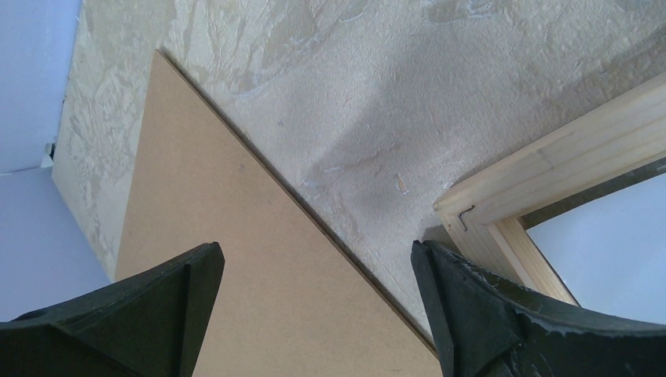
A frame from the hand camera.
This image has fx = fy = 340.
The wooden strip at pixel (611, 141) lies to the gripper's right.
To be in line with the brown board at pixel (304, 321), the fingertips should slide 0.014 m left.
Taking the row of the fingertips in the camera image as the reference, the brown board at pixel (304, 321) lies below it.
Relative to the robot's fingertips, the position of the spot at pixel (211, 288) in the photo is lower.
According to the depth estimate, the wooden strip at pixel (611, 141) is 0.088 m from the camera.
